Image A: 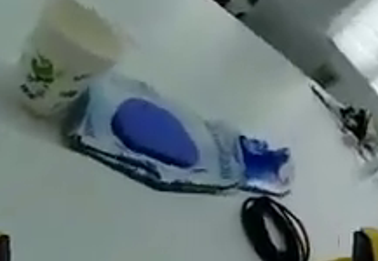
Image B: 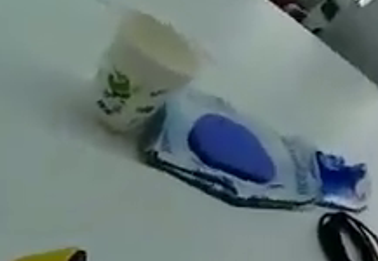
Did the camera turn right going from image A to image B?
No
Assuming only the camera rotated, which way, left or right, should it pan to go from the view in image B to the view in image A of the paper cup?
Right
